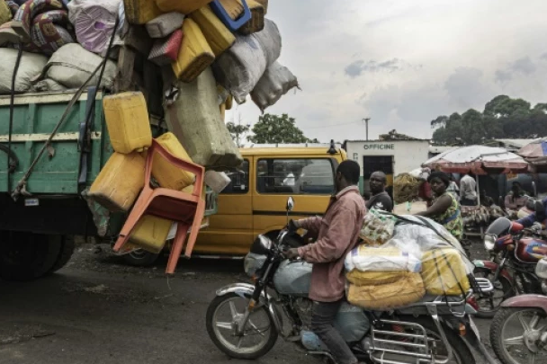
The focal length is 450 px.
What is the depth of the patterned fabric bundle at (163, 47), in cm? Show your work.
Edge pixels: (176, 30), (163, 65)
Actual span: about 27.6 cm
Apparent span = sqrt((176 - 163)^2 + (65 - 30)^2) = 37 px
Depth = focal length * actual span / apparent span = 450 * 27.6 / 37 = 335.7 cm
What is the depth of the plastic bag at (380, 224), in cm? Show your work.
Edge pixels: (381, 209), (371, 245)
Actual span: about 24.7 cm
Apparent span = sqrt((381 - 371)^2 + (245 - 209)^2) = 37 px
Depth = focal length * actual span / apparent span = 450 * 24.7 / 37 = 300.4 cm
